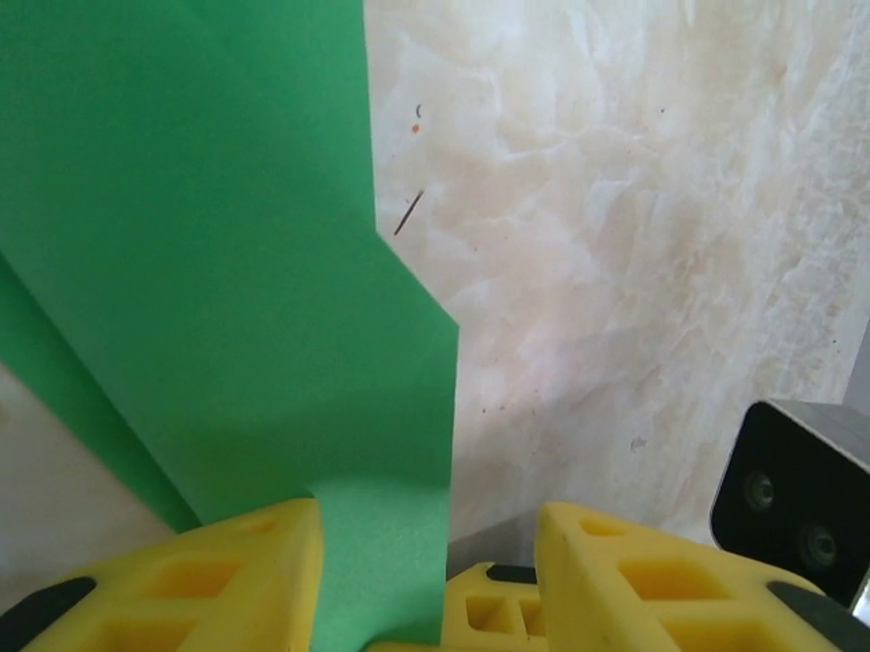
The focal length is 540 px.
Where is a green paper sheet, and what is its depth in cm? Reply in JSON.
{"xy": [188, 223], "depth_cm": 7.0}
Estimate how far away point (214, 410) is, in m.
0.079
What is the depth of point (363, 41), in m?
0.081
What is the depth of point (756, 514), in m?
0.117
